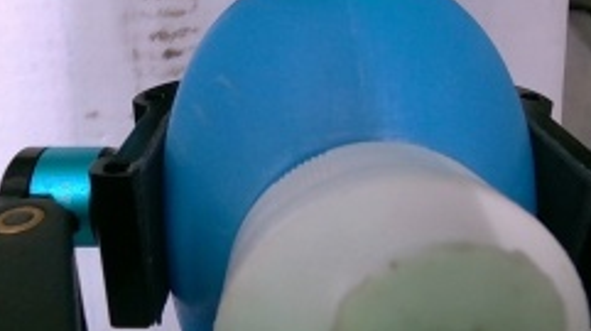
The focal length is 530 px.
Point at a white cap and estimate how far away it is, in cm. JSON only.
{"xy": [403, 297], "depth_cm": 5.1}
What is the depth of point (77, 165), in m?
0.086
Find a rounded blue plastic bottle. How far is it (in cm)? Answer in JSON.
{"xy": [344, 57], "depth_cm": 8.1}
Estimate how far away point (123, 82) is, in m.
0.319
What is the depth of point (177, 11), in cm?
31.4
